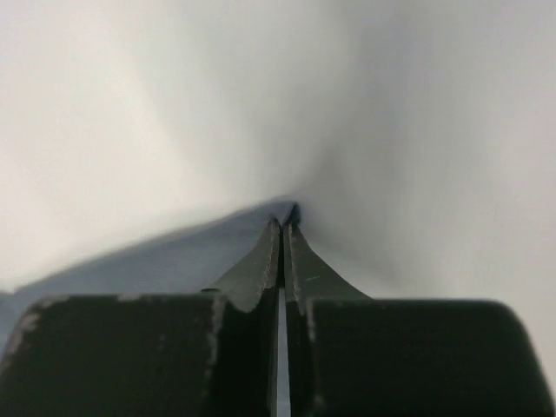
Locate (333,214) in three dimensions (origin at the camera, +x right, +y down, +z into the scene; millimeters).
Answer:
(25, 9, 167)

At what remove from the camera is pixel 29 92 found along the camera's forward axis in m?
0.245

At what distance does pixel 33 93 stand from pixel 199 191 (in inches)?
6.17

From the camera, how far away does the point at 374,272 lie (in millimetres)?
165

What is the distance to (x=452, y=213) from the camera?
14.3 centimetres

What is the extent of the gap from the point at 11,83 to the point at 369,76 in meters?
0.266

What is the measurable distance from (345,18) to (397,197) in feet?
0.263

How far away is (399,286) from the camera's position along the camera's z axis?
0.162 m

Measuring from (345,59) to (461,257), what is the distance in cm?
10.1

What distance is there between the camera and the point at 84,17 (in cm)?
20.3

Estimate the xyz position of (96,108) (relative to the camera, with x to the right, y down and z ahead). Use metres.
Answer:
(-0.123, -0.057, 0.220)

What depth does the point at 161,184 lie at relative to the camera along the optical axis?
0.695 ft

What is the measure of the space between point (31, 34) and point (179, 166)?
0.143m

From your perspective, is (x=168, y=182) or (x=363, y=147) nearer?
(x=363, y=147)

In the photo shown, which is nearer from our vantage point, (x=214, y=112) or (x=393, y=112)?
(x=393, y=112)

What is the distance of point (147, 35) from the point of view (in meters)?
0.187

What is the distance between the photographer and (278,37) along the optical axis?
157 mm

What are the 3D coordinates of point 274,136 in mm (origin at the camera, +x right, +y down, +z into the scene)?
(-4, -30, 170)

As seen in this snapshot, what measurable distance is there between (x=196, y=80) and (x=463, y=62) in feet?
0.420

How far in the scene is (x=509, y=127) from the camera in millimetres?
127

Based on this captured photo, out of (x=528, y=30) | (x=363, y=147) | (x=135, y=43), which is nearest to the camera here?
(x=528, y=30)

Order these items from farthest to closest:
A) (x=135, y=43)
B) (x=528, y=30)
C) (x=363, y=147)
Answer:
(x=135, y=43) → (x=363, y=147) → (x=528, y=30)

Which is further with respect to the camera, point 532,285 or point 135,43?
point 135,43
